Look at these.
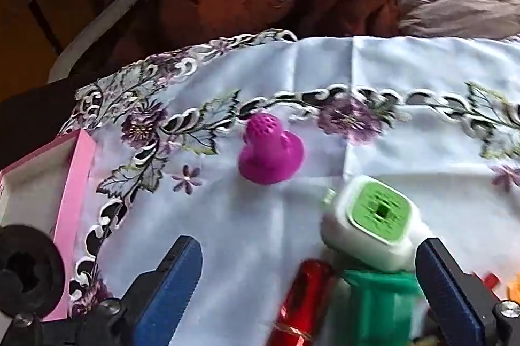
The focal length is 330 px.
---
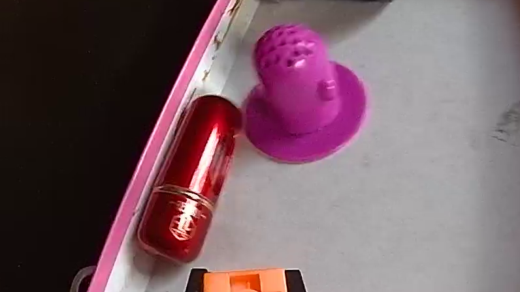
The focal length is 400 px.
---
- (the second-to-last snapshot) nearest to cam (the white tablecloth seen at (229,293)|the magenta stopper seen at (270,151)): The white tablecloth.
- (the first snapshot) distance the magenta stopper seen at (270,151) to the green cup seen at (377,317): 14.8 cm.
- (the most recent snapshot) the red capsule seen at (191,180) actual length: 7.1 cm.
